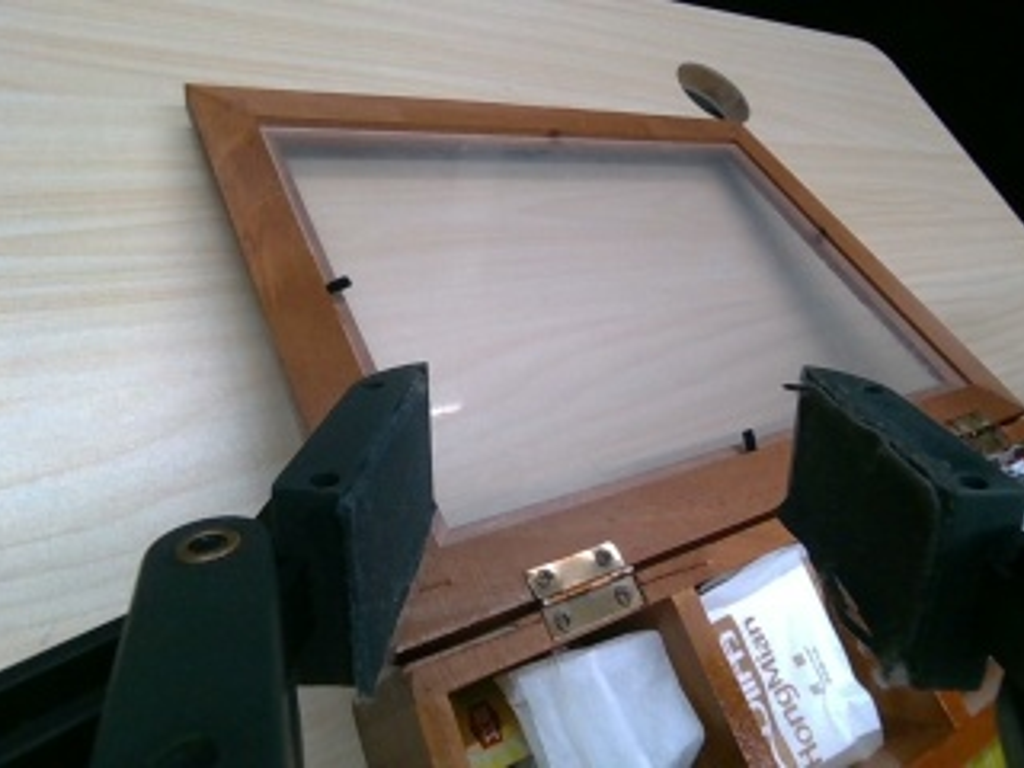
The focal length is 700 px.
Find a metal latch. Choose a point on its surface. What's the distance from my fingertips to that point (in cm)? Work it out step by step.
Where the fingertips would meet: pixel (616, 430), depth ≈ 11.4 cm
Metal latch: pixel (584, 584), depth ≈ 15.1 cm
Forward = object depth − fingertip depth = 15.1 − 11.4 = 3.7 cm
Right of the fingertips ≈ -0.4 cm
Down from the fingertips ≈ 3.6 cm
Total distance = √(forward² + right² + down²) = √(3.7² + (-0.4)² + 3.6²) = 5.2 cm
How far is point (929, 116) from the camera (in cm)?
52.5
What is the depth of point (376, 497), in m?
0.074
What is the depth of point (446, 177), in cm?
26.9
